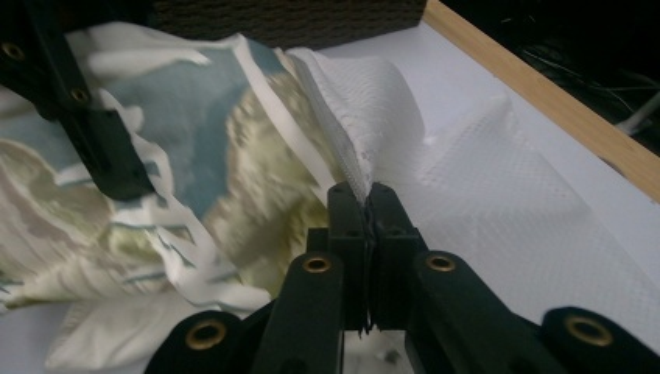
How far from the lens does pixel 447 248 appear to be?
0.837 ft

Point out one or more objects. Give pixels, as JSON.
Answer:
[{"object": "printed cloth", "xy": [203, 109]}, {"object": "mesh bag", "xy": [467, 195]}]

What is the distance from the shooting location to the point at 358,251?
3.10 inches

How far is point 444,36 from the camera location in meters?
0.462

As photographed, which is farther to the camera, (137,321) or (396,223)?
(137,321)

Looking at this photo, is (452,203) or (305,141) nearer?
(305,141)

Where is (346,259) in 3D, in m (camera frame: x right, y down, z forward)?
(0.004, 0.017, 0.079)

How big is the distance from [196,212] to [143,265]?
45 millimetres

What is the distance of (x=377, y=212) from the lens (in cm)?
9.1

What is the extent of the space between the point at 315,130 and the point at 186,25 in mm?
226

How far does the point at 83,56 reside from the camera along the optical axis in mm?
150

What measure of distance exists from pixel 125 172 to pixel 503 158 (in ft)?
1.012

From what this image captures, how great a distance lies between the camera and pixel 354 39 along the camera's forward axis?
40.9cm

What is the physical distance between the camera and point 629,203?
0.311 metres

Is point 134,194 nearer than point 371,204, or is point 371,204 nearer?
point 371,204

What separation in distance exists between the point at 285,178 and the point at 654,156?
45.0 centimetres

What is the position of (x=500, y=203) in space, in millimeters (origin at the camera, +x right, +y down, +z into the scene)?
(144, 14, 284)

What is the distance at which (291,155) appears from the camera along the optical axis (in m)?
0.145
